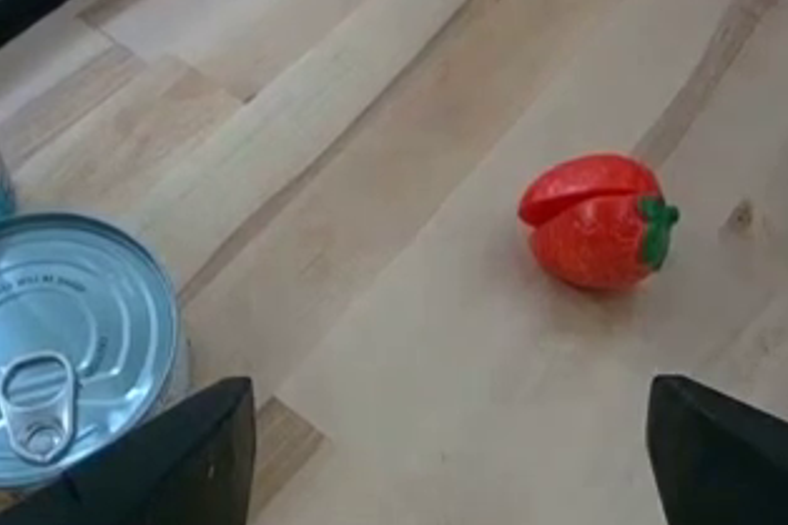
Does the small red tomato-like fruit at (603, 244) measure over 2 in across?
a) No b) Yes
a)
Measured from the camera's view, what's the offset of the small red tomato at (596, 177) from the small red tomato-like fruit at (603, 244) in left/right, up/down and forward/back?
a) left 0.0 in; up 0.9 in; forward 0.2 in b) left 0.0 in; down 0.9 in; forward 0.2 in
a)
